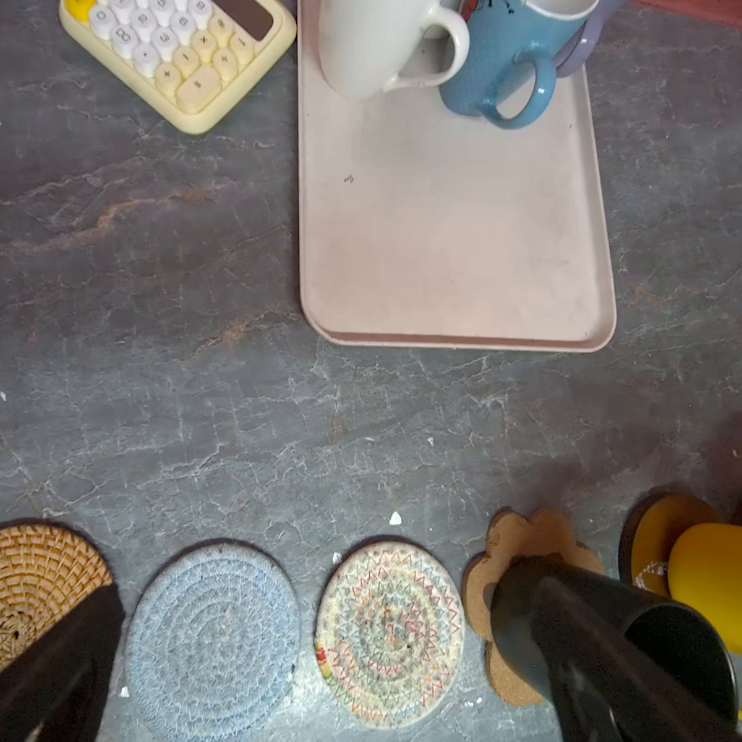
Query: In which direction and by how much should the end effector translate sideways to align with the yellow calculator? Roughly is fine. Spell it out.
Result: left: ninety-one millimetres
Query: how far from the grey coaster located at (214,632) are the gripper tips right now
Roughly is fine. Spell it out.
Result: two hundred four millimetres
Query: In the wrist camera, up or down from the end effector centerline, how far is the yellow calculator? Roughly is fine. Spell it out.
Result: up: one hundred forty-two millimetres
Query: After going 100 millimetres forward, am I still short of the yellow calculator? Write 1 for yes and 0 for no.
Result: 1
